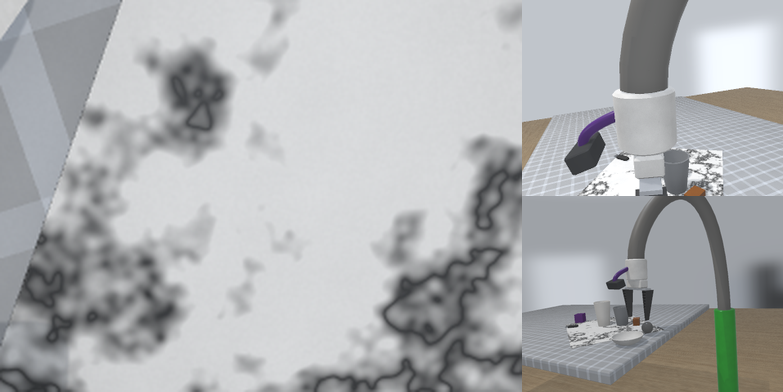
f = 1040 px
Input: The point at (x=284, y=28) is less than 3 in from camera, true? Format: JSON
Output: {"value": false}
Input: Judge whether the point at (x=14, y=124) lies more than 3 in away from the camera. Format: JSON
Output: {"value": true}
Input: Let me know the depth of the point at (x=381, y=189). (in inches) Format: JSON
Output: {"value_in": 6.8}
